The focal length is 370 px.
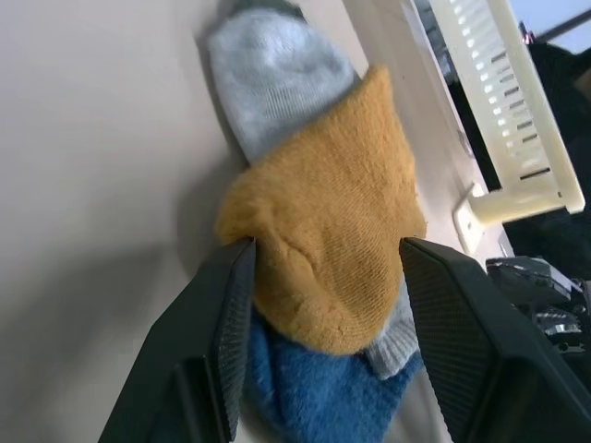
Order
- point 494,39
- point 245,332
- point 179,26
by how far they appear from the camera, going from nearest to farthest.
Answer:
point 245,332, point 179,26, point 494,39

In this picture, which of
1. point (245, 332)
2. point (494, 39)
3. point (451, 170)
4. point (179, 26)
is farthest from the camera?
point (451, 170)

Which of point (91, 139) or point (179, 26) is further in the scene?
point (179, 26)

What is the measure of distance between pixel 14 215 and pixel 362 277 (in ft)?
0.336

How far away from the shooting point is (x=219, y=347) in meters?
0.064

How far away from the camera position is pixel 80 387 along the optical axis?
0.263ft

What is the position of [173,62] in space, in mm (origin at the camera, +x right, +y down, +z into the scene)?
(-46, -61, 133)

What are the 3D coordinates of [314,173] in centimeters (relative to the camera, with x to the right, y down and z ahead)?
(0.6, -1.8, 12.5)

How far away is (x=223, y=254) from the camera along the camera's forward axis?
9.7 cm

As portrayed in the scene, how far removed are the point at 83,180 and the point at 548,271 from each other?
0.649 feet

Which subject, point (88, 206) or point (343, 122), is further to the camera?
point (343, 122)

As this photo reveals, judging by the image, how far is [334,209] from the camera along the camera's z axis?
12.6 cm

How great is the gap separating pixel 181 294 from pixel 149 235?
3.3 cm

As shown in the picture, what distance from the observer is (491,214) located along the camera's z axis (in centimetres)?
40.1

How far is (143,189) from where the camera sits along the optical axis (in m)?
0.107

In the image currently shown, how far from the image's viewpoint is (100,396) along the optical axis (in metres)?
0.082

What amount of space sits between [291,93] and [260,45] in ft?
0.078

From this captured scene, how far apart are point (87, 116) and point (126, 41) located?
36 millimetres

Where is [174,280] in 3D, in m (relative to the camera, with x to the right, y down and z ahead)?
(-0.035, 0.016, 0.104)

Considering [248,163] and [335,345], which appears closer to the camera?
[335,345]

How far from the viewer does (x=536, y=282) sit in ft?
0.562

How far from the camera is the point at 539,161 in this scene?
10.44 inches
